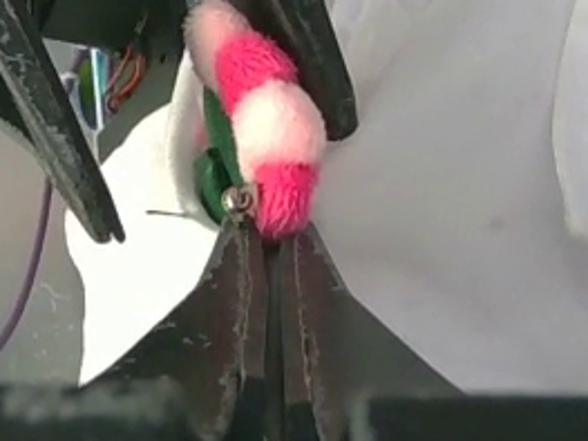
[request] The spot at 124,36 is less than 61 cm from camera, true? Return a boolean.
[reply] True
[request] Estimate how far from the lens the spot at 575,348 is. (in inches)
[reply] It's roughly 9.5 in from the lens.
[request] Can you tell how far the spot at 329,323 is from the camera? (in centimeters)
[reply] 9.8 cm.
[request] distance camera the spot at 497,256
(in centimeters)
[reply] 25.0 cm or so.
